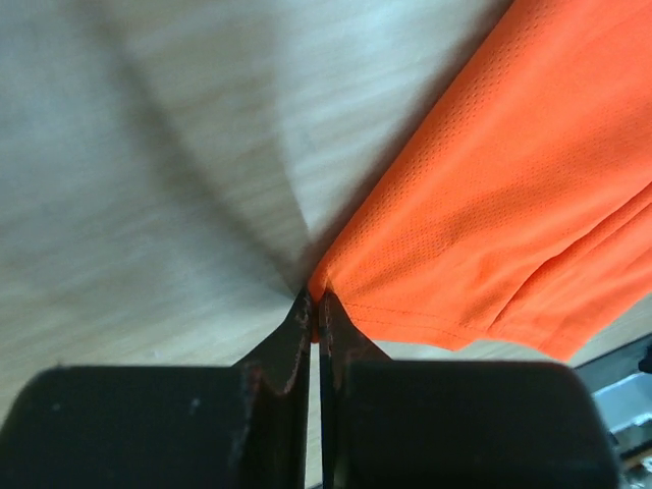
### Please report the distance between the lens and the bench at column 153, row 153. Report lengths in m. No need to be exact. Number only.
0.09

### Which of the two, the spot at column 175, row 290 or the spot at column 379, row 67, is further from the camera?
spot at column 175, row 290

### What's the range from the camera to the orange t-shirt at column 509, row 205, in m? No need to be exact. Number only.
0.14

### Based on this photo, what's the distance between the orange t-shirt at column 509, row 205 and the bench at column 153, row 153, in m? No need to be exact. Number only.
0.12

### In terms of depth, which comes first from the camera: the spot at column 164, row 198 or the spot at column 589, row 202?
spot at column 164, row 198

